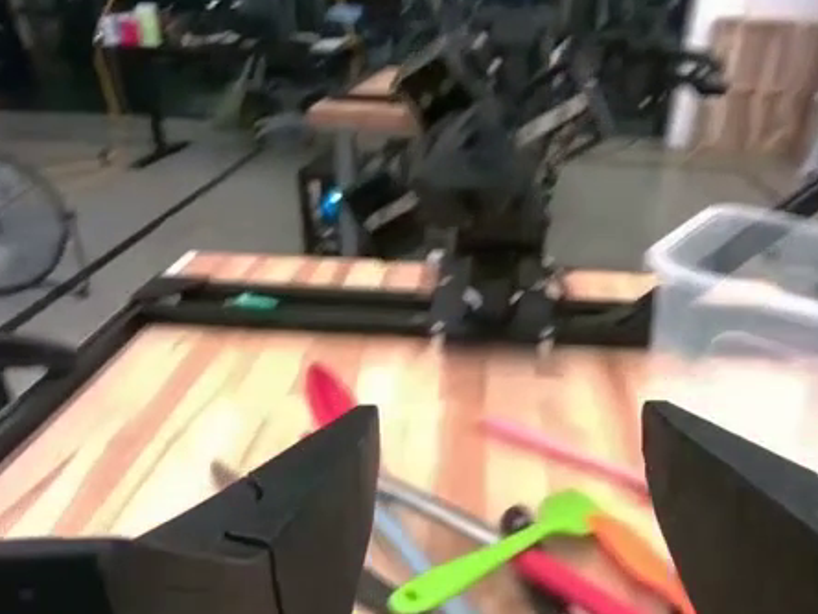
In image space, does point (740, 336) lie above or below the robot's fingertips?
above
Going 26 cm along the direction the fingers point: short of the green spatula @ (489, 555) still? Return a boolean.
false
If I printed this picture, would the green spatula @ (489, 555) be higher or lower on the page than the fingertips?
lower
